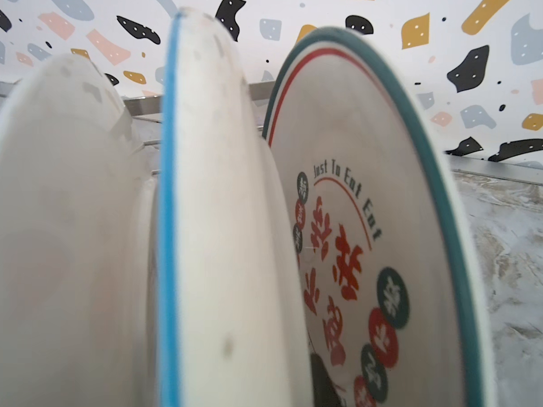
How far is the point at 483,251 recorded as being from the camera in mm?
266

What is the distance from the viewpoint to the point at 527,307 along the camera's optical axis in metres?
0.240

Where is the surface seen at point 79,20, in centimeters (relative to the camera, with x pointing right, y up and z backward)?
(-20.3, 18.1, -32.4)

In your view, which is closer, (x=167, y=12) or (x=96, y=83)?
(x=96, y=83)

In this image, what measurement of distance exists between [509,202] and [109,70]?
1.521 ft

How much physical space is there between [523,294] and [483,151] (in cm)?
16.0

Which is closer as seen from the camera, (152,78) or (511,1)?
(511,1)

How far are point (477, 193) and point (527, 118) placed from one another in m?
0.088

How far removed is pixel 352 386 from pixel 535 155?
0.348 m

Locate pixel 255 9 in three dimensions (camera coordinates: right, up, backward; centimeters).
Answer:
(-1.4, 16.7, -27.6)

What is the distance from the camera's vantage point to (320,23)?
0.272m

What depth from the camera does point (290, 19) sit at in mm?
275

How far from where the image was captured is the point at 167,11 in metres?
0.296

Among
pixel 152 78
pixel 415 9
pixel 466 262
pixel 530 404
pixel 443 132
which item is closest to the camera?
pixel 466 262

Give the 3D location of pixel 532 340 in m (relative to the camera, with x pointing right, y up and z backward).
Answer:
(0.205, -0.101, -0.228)

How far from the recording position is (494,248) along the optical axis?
0.877 ft

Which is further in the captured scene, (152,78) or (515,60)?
(152,78)

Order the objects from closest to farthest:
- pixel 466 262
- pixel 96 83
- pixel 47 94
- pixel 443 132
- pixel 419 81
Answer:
pixel 466 262 < pixel 47 94 < pixel 96 83 < pixel 419 81 < pixel 443 132

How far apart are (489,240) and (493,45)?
16.2cm

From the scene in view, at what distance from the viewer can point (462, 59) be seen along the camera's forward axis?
266 mm

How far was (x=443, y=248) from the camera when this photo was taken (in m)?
0.057

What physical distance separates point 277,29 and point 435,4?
0.136 metres

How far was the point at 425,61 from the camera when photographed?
275 mm
